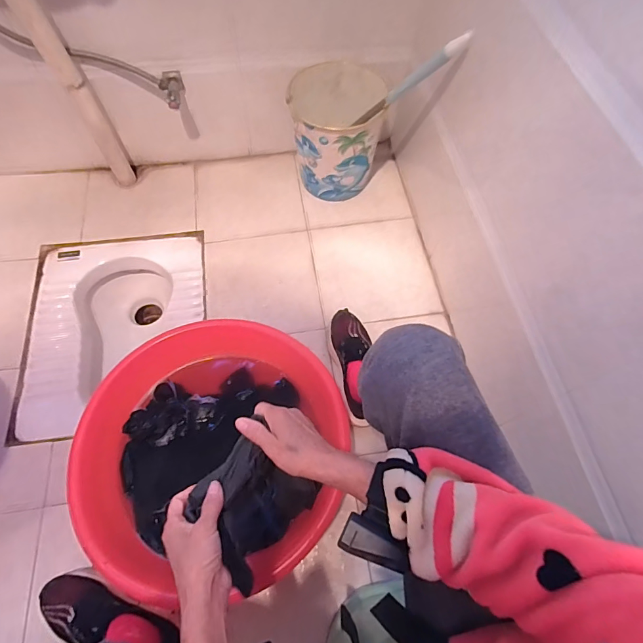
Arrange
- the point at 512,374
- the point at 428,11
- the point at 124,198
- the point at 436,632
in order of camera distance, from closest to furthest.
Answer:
1. the point at 436,632
2. the point at 512,374
3. the point at 428,11
4. the point at 124,198

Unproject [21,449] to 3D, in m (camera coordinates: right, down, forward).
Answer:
(-0.633, 0.271, 0.830)

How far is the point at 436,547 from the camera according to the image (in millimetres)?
349

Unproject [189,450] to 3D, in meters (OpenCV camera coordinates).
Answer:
(-0.322, 0.314, 0.958)

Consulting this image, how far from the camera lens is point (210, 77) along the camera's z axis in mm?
1019

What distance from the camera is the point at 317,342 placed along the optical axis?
95.2 cm

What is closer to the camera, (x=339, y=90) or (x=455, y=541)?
(x=455, y=541)

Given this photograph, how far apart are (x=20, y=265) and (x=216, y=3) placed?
2.678 ft

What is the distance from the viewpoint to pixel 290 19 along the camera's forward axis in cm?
92.6

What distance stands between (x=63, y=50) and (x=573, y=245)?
1.089 m

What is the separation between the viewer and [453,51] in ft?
2.458

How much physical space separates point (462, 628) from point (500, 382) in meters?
0.497

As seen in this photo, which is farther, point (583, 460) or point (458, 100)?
point (458, 100)

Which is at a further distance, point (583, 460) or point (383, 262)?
point (383, 262)

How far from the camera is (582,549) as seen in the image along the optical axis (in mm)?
280

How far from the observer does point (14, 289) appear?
1007 mm

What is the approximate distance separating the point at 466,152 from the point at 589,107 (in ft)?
1.093

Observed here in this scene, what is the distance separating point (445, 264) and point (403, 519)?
724 mm

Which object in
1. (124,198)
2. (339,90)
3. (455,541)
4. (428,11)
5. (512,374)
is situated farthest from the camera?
(124,198)

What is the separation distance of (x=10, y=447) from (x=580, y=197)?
1133 mm

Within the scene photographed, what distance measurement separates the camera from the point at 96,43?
2.977ft

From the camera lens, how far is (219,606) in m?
0.377

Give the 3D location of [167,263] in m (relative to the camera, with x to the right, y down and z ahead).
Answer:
(-0.428, -0.161, 1.091)
